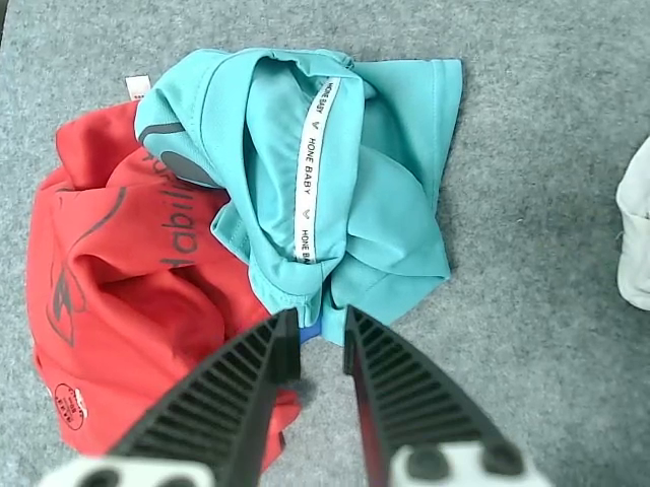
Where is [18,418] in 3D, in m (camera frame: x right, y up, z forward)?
(-0.238, -0.136, 0.357)

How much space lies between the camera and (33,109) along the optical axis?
0.394 metres

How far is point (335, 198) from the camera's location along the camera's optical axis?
220 mm

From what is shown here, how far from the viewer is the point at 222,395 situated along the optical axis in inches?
3.70

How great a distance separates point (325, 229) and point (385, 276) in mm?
53

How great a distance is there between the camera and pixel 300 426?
0.981 ft

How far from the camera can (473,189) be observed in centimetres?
29.1

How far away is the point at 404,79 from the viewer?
0.285 metres

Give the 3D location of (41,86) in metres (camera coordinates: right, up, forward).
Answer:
(-0.243, 0.136, 0.395)

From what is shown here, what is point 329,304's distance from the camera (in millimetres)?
260

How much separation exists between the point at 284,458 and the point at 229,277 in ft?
0.421

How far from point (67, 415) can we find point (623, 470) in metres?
0.344

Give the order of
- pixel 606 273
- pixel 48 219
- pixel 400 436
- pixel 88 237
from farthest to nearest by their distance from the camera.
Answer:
pixel 48 219 → pixel 606 273 → pixel 88 237 → pixel 400 436

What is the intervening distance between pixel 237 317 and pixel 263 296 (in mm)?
38

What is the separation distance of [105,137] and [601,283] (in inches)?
12.54

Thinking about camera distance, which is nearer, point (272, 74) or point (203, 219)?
point (272, 74)

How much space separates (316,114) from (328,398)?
178 mm

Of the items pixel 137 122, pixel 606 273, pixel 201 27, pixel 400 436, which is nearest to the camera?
pixel 400 436

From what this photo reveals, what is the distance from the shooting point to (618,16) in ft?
0.928

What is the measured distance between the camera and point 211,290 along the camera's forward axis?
0.868 feet

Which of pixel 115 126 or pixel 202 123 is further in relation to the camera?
pixel 115 126

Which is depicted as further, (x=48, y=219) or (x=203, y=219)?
(x=48, y=219)

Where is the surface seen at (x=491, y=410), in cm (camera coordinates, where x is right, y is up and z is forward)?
(9.9, -9.8, 27.2)
